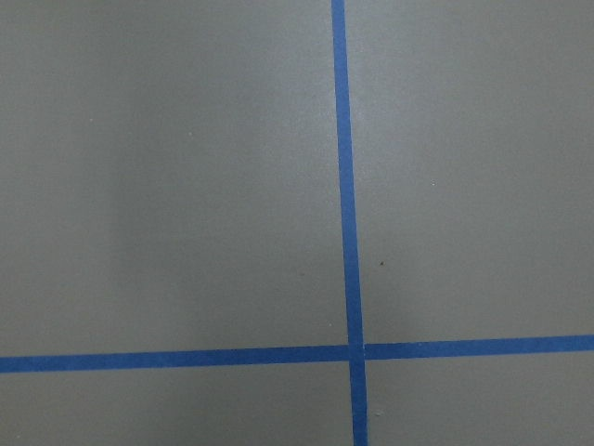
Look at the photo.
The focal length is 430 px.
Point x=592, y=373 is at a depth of 278 millimetres.
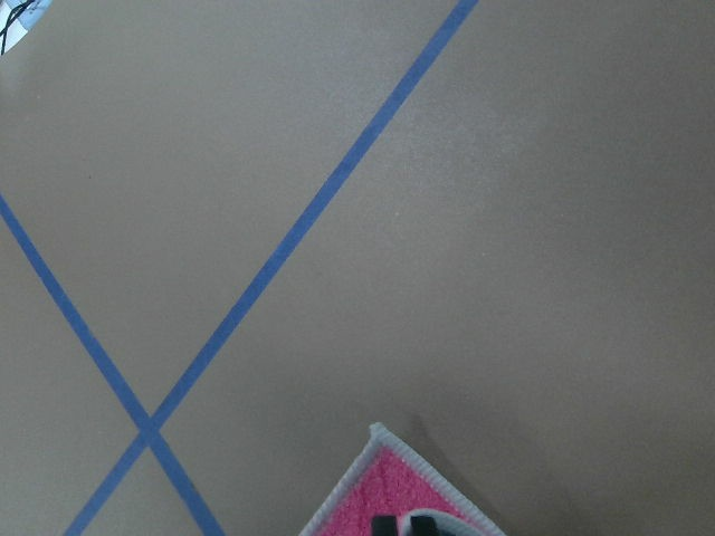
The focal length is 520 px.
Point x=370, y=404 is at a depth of 238 millimetres.
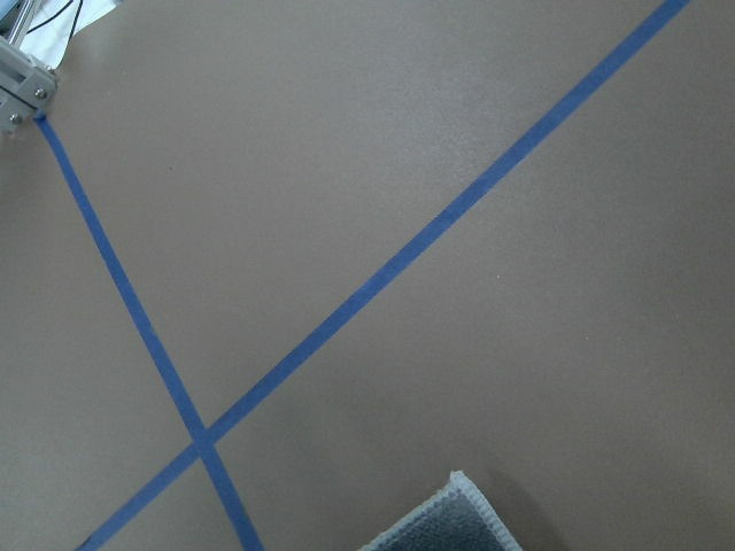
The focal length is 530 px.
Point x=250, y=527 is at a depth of 268 millimetres.
